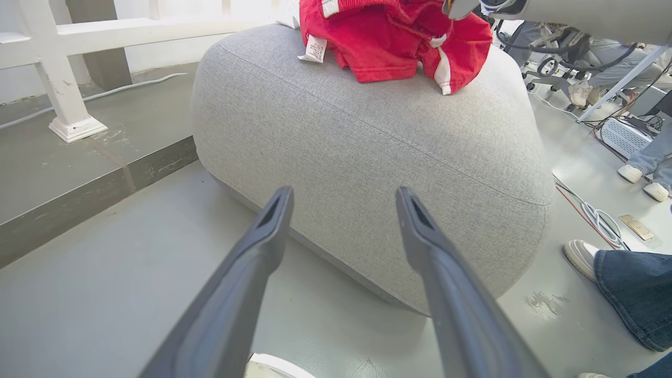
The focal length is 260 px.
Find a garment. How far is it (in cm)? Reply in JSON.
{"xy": [384, 34], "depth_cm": 32.0}
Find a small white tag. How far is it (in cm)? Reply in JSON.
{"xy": [316, 48], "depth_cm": 32.4}
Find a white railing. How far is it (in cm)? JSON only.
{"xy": [80, 34], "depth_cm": 40.4}
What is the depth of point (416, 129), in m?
0.295
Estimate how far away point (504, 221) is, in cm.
27.2
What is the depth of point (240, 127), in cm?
35.7
